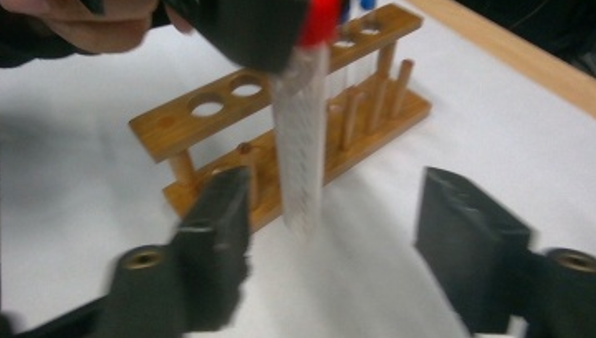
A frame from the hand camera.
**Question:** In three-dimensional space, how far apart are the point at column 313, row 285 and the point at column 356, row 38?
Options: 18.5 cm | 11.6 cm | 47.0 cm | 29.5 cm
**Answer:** 18.5 cm

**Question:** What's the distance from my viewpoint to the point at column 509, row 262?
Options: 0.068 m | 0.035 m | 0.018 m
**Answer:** 0.068 m

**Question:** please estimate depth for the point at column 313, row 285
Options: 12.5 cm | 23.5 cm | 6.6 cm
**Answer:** 23.5 cm

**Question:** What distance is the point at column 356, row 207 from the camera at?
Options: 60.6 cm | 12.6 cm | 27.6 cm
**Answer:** 27.6 cm

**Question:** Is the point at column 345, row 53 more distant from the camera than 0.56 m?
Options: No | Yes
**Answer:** No

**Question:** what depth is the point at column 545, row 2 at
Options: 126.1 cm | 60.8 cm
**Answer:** 126.1 cm

